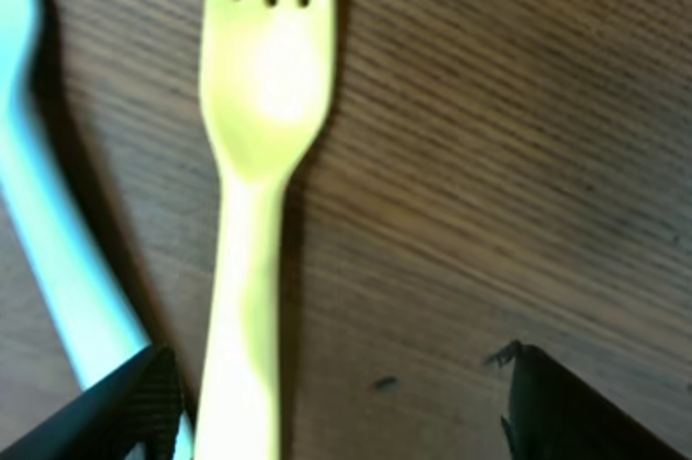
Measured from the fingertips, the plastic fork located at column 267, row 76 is 2 inches away.
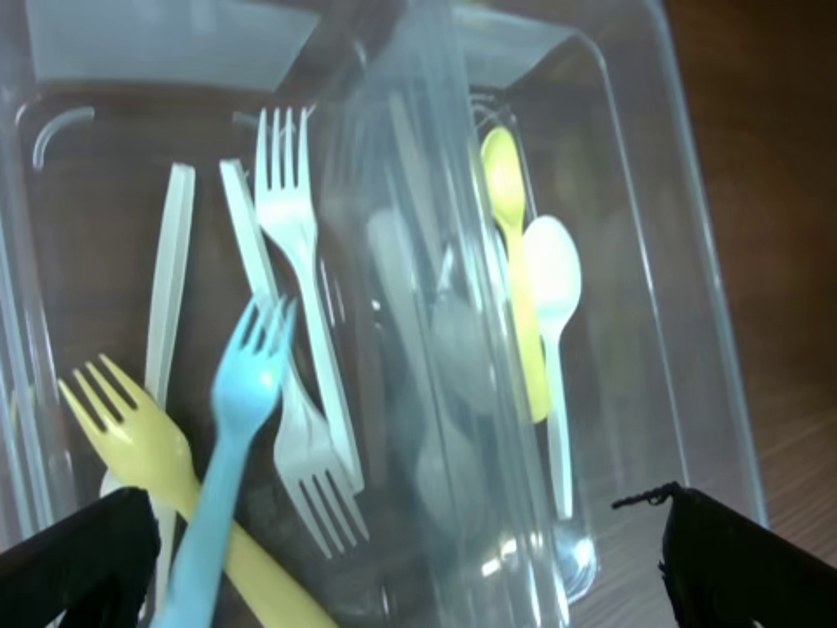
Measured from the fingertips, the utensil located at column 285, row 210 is 7 inches away.
